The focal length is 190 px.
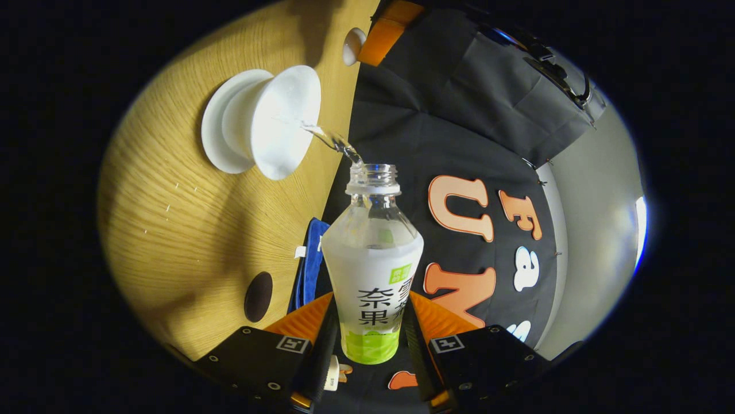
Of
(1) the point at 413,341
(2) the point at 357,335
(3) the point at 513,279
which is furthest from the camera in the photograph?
(3) the point at 513,279

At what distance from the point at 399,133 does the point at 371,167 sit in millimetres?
714

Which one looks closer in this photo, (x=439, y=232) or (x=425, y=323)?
(x=425, y=323)

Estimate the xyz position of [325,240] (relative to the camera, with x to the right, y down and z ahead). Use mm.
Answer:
(-23, 17, 95)

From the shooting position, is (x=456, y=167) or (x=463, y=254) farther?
(x=456, y=167)

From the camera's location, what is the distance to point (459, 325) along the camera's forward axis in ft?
0.254

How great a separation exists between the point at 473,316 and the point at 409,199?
542 mm

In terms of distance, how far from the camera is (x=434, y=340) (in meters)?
0.064

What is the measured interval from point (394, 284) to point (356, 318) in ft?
0.135

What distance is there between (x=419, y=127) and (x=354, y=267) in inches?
32.50

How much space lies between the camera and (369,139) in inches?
26.42

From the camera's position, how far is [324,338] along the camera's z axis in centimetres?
7.5

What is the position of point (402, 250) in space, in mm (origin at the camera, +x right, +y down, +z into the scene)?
(16, 21, 85)

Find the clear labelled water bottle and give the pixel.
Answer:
(373, 269)

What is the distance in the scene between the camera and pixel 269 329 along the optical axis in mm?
73

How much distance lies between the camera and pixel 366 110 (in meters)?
0.660

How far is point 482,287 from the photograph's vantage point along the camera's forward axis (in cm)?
52.5

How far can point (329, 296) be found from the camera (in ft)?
0.409
